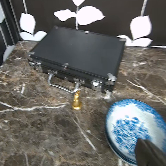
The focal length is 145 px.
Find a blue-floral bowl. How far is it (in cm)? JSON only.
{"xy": [134, 129], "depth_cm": 32.2}
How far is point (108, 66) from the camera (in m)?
0.421
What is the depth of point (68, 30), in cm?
58.2
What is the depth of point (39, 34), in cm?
67.7
